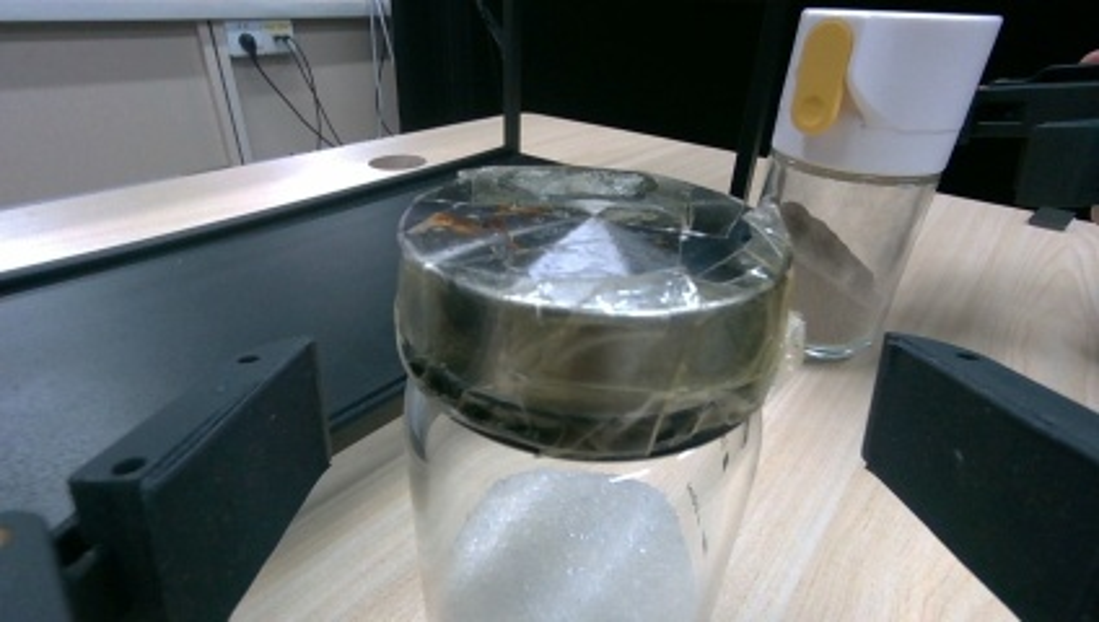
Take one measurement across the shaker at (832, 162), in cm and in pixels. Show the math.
Real size ≈ 6.0 cm
Opposite edges: (774, 141), (932, 199)
Size in the image = √((932 - 774)² + (199 - 141)²) = 168 px
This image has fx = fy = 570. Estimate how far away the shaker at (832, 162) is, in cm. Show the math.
Distance from the camera = focal length × real size / size in the image = 570 × 6.0 / 168 = 20.4 cm
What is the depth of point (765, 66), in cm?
30.7
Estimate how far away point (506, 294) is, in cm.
6.0
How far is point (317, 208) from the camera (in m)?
0.351
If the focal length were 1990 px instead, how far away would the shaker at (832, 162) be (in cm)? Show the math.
Distance from the camera = focal length × real size / size in the image = 1990 × 6.0 / 168 = 71.1 cm
